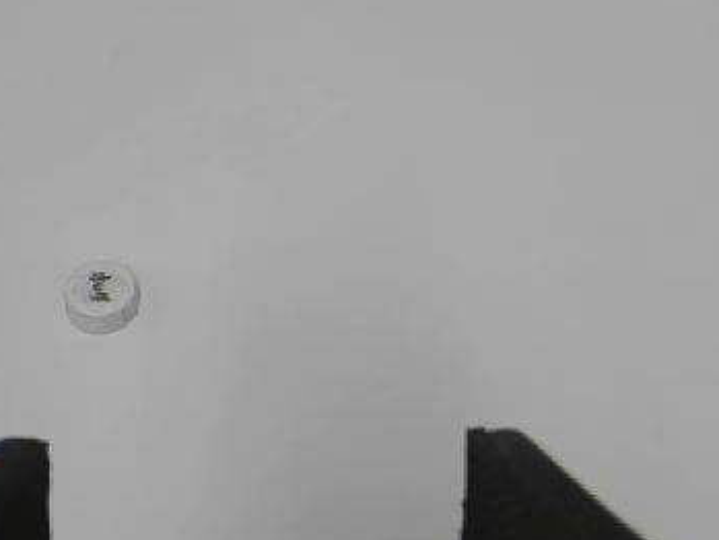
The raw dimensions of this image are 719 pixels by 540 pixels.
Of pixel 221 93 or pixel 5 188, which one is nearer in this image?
pixel 5 188

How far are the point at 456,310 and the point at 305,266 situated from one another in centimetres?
6.7

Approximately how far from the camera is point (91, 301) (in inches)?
16.05

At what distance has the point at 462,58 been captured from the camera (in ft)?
1.751

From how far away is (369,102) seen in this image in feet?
1.664

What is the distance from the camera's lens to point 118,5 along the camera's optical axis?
530mm

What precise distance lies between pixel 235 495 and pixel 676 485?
0.555 feet

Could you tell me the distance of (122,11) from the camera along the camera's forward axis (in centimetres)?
52.8

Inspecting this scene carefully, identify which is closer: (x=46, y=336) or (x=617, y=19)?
(x=46, y=336)

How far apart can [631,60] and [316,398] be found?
267mm

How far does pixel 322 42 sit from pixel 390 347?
18.9 cm

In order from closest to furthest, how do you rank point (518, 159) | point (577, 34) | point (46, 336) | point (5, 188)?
point (46, 336), point (5, 188), point (518, 159), point (577, 34)

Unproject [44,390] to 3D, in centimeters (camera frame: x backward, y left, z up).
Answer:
(-38.9, 12.4, -4.7)

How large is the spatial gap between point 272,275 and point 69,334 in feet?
0.296

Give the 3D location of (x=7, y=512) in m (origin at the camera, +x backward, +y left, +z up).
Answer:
(-0.096, 0.034, -0.024)

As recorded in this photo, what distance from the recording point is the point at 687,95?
0.535 meters

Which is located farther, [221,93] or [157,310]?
[221,93]

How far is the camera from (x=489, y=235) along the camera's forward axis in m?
0.464

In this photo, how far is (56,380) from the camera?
392 mm

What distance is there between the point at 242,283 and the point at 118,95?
128mm

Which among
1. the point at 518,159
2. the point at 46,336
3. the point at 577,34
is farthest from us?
the point at 577,34

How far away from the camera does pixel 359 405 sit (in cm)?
40.3

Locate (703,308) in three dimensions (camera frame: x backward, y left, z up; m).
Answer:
(-0.453, -0.148, -0.017)
